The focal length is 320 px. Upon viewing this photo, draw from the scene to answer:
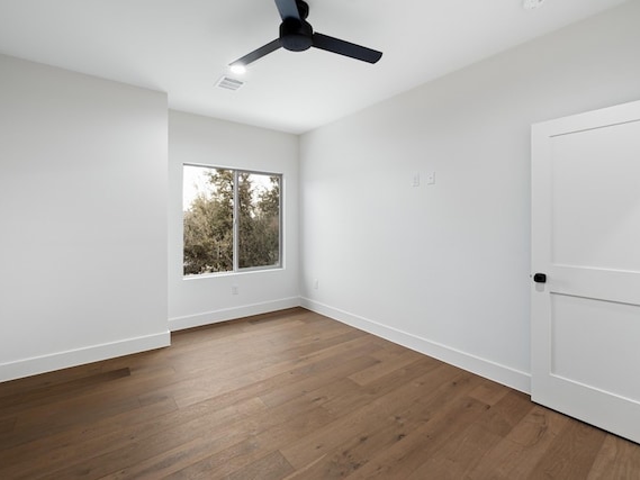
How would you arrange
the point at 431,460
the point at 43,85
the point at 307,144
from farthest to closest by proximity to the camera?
1. the point at 307,144
2. the point at 43,85
3. the point at 431,460

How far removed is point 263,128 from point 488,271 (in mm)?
3471

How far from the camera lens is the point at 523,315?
2.51 m

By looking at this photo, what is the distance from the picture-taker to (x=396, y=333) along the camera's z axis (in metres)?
3.50

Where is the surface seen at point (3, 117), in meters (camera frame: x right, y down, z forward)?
(-2.61, -1.01, 2.64)

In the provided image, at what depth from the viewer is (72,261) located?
294 cm

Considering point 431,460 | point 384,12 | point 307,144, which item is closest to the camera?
point 431,460

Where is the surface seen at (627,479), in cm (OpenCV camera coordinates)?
(157, 122, 164)

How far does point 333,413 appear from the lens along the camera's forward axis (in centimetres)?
222

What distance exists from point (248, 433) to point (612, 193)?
2725 millimetres

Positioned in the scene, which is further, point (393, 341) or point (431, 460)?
point (393, 341)

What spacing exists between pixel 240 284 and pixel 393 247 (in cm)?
218

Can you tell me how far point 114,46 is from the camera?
8.24ft

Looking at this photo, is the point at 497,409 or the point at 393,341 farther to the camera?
the point at 393,341

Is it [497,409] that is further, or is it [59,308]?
[59,308]

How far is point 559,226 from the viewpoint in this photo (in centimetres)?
221

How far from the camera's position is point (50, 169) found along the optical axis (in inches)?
111

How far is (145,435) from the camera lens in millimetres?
1979

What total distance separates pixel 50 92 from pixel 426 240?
12.2 feet

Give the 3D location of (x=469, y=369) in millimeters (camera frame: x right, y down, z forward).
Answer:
(1329, 1149, 2844)

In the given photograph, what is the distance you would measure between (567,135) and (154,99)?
366 centimetres

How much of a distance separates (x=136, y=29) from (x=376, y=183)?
2.58 metres

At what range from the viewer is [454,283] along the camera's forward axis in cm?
297
